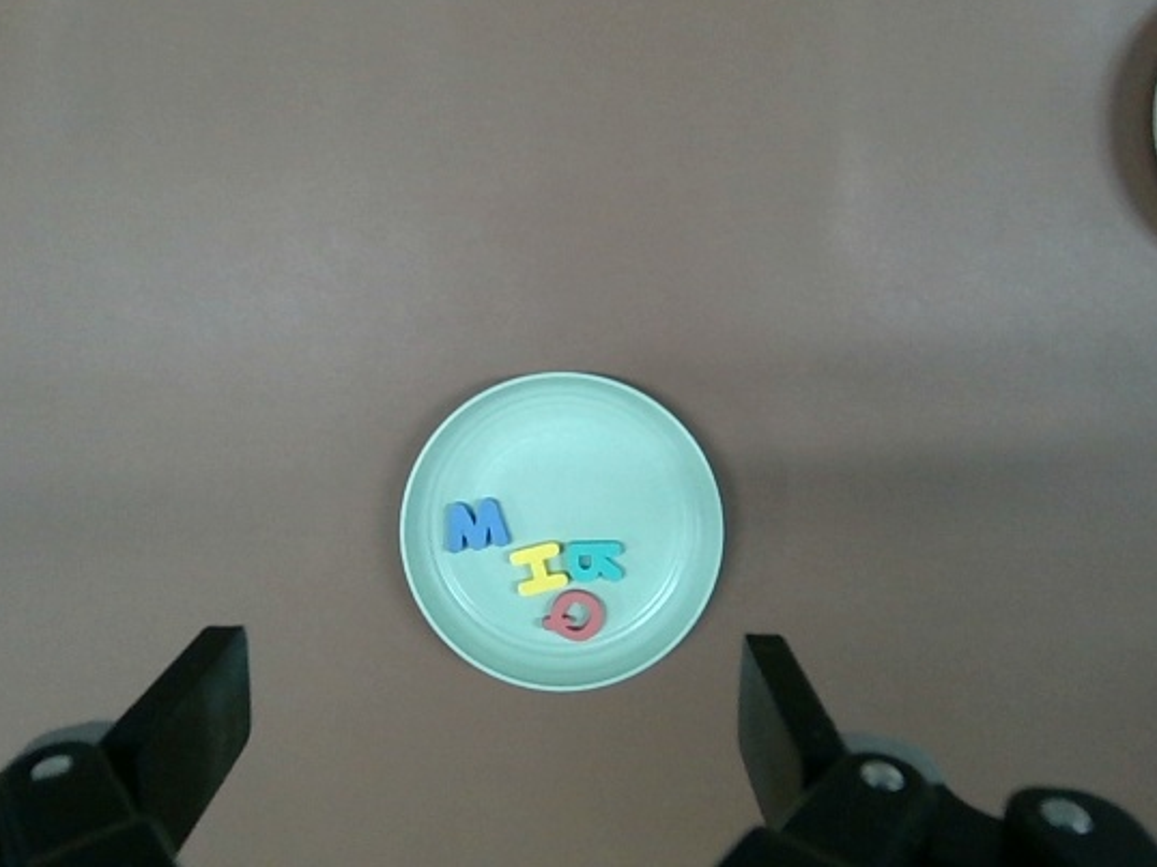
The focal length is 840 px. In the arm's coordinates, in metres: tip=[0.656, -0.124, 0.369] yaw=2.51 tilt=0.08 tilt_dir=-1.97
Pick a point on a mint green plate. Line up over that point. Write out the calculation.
Mint green plate: at (581, 459)
Where the gripper would land: (544, 451)
Error right in the image ≈ 0.024 m
Error up in the image ≈ -0.005 m
Image right, in the arm's axes = (cos(yaw), sin(yaw)) = (cos(2.51), sin(2.51)) = (-0.807, 0.590)
Image up, in the arm's axes = (-sin(yaw), cos(yaw)) = (-0.590, -0.807)
Move = error right · image right + error up · image up = 0.024 · (-0.807, 0.590) + (-0.005) · (-0.590, -0.807) = (-0.016, 0.018) m
Goal = tip + move = (0.656, -0.124) + (-0.016, 0.018) = (0.640, -0.106) m
Length of the move = √((-0.016)² + 0.018²) = 0.024 m
Lined up before the move (within 0.02 m)? 0.024 ≥ 0.02, so no
